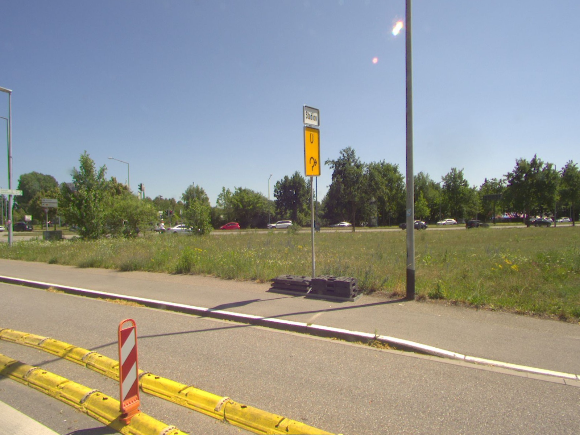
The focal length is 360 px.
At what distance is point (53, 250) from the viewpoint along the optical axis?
1533 cm

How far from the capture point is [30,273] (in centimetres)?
1058

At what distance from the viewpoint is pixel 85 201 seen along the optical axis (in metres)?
23.9

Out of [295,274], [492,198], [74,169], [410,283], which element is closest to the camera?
[410,283]

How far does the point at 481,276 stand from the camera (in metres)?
8.02

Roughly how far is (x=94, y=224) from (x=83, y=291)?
18.4 meters

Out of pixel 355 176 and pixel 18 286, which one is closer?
pixel 18 286

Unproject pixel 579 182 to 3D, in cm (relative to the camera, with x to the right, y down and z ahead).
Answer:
(4566, -537, 5619)

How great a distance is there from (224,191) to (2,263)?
58.7 m

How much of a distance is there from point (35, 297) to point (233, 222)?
65.5 meters

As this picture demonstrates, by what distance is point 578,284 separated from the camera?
6809mm

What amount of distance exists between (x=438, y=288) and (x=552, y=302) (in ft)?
5.68

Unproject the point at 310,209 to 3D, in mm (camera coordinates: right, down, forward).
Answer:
(4079, -1550, 72349)

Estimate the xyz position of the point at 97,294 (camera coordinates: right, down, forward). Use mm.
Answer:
(-4163, 1594, 7678)

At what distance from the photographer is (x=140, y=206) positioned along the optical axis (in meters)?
27.2

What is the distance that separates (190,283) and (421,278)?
5.39m

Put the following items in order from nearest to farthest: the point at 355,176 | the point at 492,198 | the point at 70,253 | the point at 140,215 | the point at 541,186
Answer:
the point at 70,253 → the point at 140,215 → the point at 355,176 → the point at 541,186 → the point at 492,198

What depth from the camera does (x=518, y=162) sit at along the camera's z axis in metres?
55.4

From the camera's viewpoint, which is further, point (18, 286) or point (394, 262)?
point (394, 262)

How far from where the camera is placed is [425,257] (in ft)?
35.9

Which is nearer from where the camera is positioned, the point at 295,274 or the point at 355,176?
the point at 295,274

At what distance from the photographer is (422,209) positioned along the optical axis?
4929 centimetres

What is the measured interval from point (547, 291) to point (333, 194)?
39.5 metres
